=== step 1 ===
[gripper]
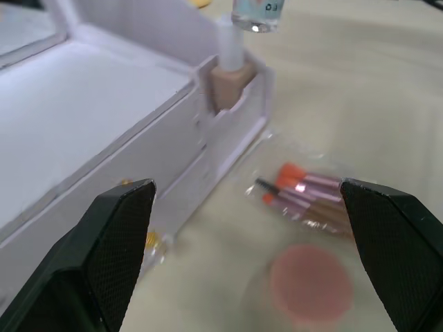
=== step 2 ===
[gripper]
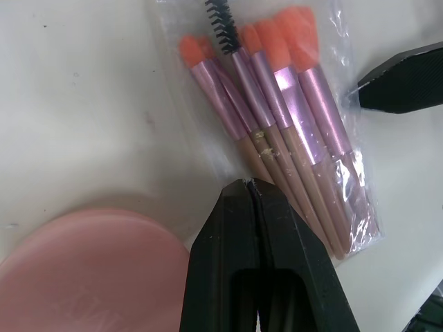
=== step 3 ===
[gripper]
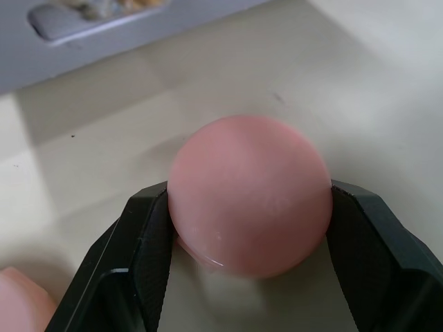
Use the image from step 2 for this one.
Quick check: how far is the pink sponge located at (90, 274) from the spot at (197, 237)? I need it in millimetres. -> 29 mm
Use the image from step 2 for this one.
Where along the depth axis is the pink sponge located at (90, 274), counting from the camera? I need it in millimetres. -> 70 mm
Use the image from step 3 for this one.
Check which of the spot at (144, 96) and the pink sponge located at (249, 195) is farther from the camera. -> the spot at (144, 96)
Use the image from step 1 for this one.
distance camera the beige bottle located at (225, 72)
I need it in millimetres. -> 248 mm
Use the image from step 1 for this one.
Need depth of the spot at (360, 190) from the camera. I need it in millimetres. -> 87 mm
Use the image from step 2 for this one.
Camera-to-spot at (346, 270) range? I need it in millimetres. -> 123 mm
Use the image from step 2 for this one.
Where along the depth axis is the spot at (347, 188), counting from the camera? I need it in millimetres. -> 115 mm
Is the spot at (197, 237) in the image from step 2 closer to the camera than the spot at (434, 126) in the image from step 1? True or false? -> true
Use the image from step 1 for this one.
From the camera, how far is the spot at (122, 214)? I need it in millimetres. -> 72 mm
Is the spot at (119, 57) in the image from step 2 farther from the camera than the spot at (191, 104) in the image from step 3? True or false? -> false
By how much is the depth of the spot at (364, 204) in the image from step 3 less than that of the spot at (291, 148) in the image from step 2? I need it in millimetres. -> 29 mm
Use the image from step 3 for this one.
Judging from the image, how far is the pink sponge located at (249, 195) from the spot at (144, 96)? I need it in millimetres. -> 78 mm
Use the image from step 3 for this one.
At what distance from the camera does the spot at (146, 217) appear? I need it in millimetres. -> 73 mm
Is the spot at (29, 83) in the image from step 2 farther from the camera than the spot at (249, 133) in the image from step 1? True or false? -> false
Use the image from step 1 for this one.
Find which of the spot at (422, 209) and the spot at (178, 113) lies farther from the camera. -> the spot at (178, 113)
